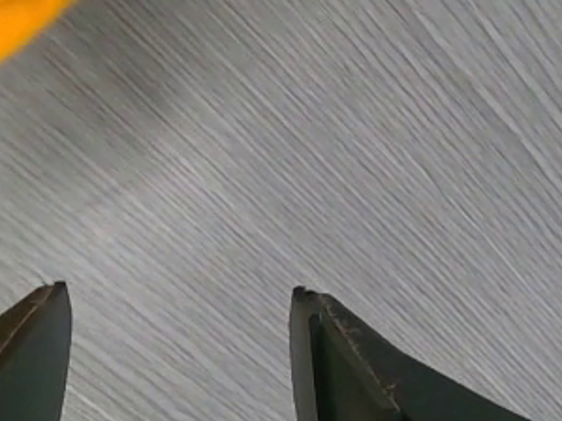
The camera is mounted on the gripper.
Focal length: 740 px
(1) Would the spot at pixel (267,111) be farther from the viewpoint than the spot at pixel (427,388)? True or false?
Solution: true
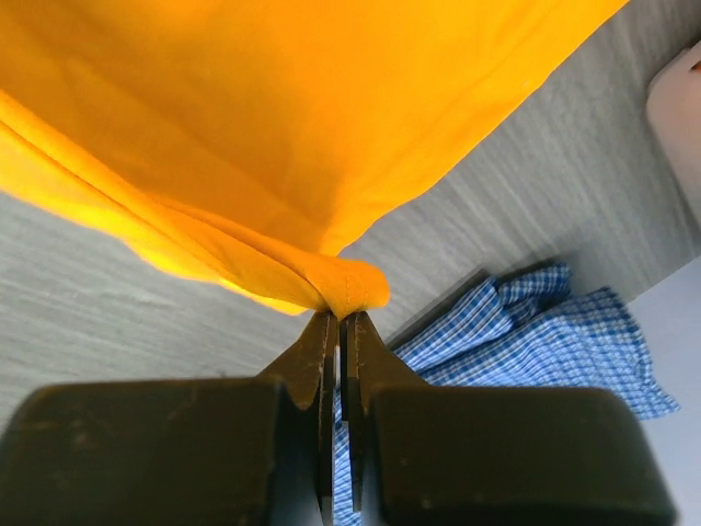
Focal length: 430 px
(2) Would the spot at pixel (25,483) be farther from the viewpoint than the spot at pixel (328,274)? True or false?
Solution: false
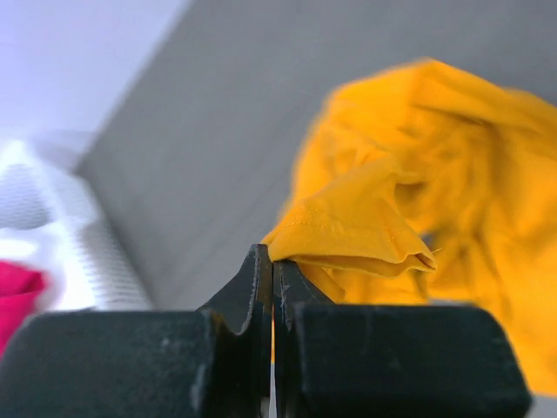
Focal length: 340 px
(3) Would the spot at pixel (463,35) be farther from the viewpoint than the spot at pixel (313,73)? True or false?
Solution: false
